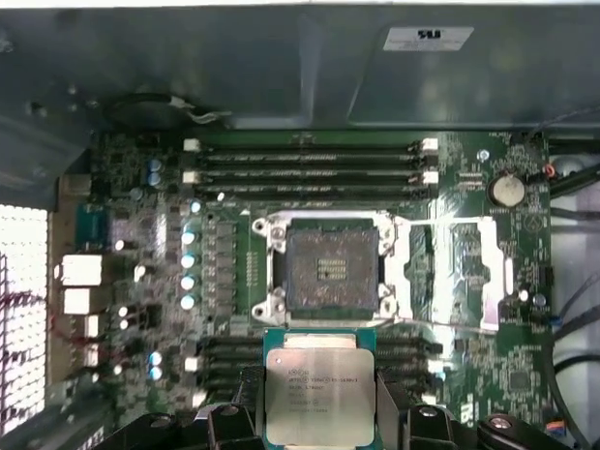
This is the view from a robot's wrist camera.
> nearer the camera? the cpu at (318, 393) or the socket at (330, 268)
cpu
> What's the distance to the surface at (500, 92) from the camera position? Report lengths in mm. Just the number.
194
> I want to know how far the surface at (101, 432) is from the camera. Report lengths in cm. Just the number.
23.0
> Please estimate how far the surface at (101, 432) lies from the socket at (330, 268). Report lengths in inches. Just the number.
6.8
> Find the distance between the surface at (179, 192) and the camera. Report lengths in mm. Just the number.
252
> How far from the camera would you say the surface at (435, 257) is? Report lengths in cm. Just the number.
24.9
